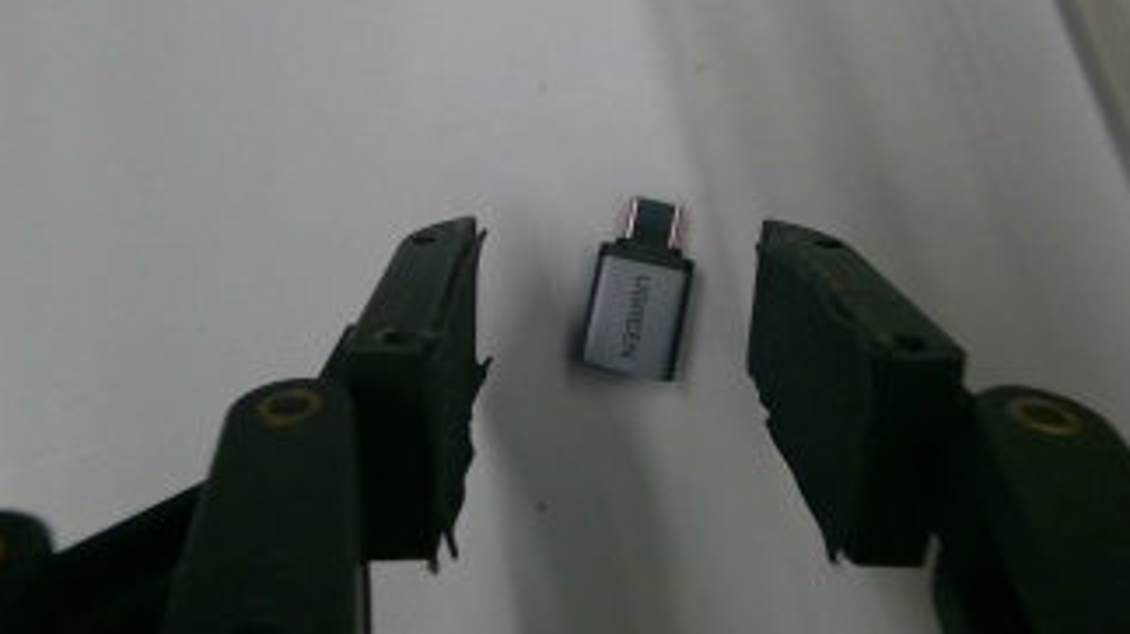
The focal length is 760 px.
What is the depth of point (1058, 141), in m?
0.120
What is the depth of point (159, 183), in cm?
12.6
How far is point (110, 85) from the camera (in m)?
0.130
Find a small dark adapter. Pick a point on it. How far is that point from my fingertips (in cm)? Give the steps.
Where the fingertips would meet: at (601, 264), depth: about 11.2 cm
Small dark adapter: at (641, 271), depth: about 11.3 cm
Ahead = object depth - fingertip depth = 11.3 - 11.2 = 0.1 cm
Right of the fingertips: about 0.6 cm
Down from the fingertips: about 0.1 cm
Distance = sqrt(ahead^2 + right^2 + down^2) = sqrt(0.1^2 + 0.6^2 + 0.1^2) = 0.6 cm
